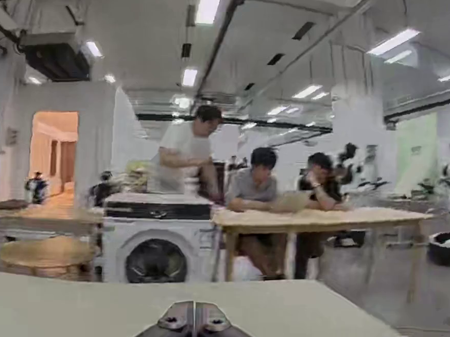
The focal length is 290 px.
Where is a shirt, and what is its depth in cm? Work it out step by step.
Location: (242, 185)
Edge pixels: (228, 185), (276, 184)
Span in pixels = √((276 − 228)² + (185 − 184)²) = 48 px
Actual span ≈ 41.0 cm
Distance = focal length × actual span ÷ span in pixels = 290 × 41.0 ÷ 48 = 247.7 cm
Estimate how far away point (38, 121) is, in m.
6.258
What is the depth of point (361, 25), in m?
6.130
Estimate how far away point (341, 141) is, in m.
6.441
